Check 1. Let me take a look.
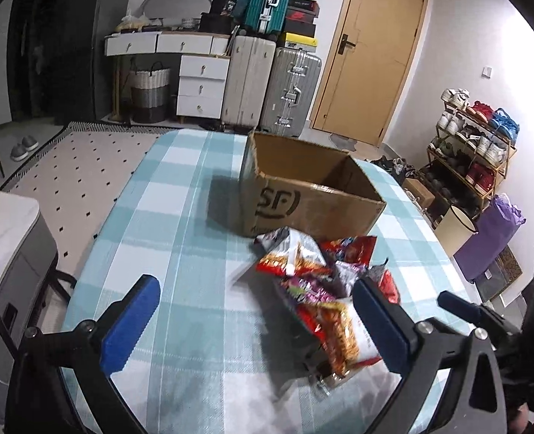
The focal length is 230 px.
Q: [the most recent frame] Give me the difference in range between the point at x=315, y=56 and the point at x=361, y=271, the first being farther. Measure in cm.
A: 120 centimeters
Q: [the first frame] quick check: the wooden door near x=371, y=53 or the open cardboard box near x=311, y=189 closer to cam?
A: The open cardboard box
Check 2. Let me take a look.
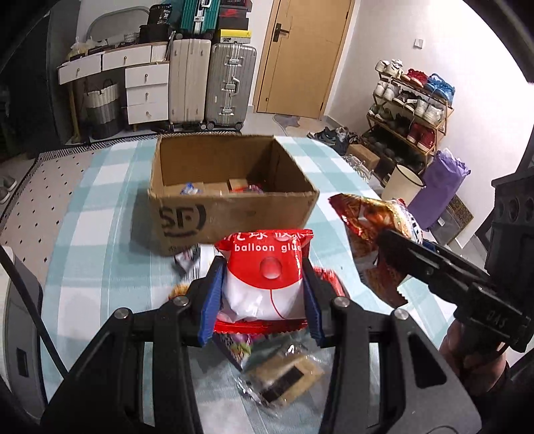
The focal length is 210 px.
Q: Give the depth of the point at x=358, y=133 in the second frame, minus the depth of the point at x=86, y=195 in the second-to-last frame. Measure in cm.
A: 132 centimeters
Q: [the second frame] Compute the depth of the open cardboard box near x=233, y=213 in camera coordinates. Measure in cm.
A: 28 centimeters
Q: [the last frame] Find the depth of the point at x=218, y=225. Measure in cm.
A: 29 centimeters
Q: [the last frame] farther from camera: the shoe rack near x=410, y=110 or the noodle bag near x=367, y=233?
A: The shoe rack
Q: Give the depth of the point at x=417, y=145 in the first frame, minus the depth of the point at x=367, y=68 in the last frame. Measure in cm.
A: 34 centimeters
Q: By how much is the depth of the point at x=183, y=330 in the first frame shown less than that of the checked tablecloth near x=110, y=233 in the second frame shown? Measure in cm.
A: 5 centimeters
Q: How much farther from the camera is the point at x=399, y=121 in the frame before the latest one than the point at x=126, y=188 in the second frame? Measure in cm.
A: 221 centimeters
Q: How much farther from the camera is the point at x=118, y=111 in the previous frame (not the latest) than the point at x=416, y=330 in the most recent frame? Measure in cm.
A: 170 centimeters
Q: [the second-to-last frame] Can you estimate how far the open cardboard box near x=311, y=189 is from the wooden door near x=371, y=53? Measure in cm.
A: 275 centimeters
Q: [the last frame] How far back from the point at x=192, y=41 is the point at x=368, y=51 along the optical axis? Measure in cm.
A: 71 centimeters
